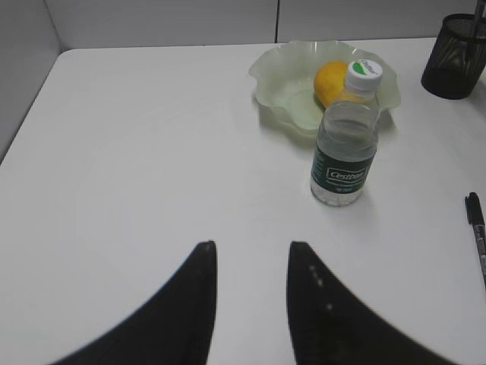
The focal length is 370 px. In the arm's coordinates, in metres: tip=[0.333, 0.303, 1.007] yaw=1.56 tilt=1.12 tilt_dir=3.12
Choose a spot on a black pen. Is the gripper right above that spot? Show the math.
Black pen: at (473, 207)
Going straight down, the gripper lands: below the picture
Offset right in the picture ≈ 0.269 m
Offset up in the picture ≈ 0.206 m
Picture right, in the arm's axes = (cos(yaw), sin(yaw)) = (cos(1.56), sin(1.56)) = (0.011, 1.000)
Picture up, in the arm's axes = (-sin(yaw), cos(yaw)) = (-1.000, 0.011)
Move = offset right × picture right + offset up × picture up = 0.269 × (0.011, 1.000) + 0.206 × (-1.000, 0.011) = (-0.203, 0.271) m
Target = tip + move = (0.333, 0.303) + (-0.203, 0.271) = (0.130, 0.574) m
Length of the move = √((-0.203)² + 0.271²) = 0.339 m
Lined up (within 0.02 m)? 0.339 ≥ 0.02, so no
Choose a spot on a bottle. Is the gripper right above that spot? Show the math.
Bottle: at (346, 144)
Going straight down, the gripper lands: below the picture
Offset right in the picture ≈ 0.105 m
Offset up in the picture ≈ 0.213 m
Picture right, in the arm's axes = (cos(yaw), sin(yaw)) = (cos(1.56), sin(1.56)) = (0.011, 1.000)
Picture up, in the arm's axes = (-sin(yaw), cos(yaw)) = (-1.000, 0.011)
Move = offset right × picture right + offset up × picture up = 0.105 × (0.011, 1.000) + 0.213 × (-1.000, 0.011) = (-0.212, 0.107) m
Target = tip + move = (0.333, 0.303) + (-0.212, 0.107) = (0.121, 0.410) m
Length of the move = √((-0.212)² + 0.107²) = 0.237 m
Lined up (within 0.02 m)? 0.237 ≥ 0.02, so no
